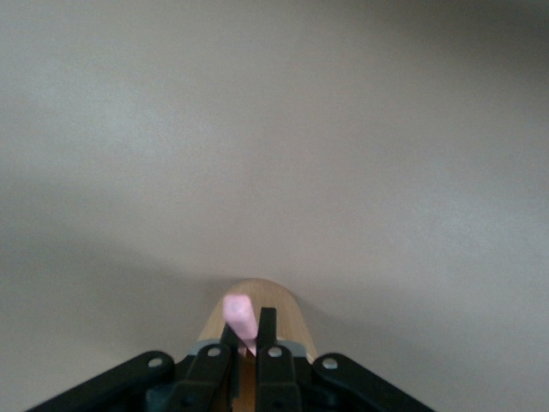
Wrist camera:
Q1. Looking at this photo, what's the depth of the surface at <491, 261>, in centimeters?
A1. 30.6

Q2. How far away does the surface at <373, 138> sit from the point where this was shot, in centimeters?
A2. 30.0

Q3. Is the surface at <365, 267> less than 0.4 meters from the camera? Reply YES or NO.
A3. YES

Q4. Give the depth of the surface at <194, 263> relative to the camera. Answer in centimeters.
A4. 29.6

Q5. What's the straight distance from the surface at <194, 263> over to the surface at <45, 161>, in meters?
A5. 0.158

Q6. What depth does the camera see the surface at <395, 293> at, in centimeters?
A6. 30.3

